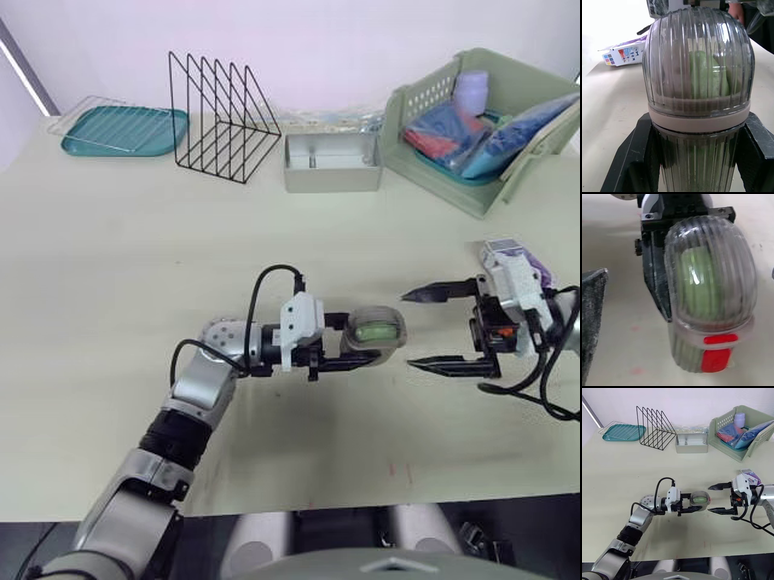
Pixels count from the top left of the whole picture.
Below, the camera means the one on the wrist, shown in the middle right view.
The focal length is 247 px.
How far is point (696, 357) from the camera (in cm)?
14.9
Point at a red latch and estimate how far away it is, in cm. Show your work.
Location: (717, 358)
Endpoints: (702, 360), (728, 360)
Span in the image = 728 − 702 = 26 px
Actual span ≈ 1.6 cm
Depth = focal length × actual span ÷ span in the image = 247 × 1.6 ÷ 26 = 15.2 cm
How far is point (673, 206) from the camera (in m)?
0.184
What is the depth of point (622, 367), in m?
0.179
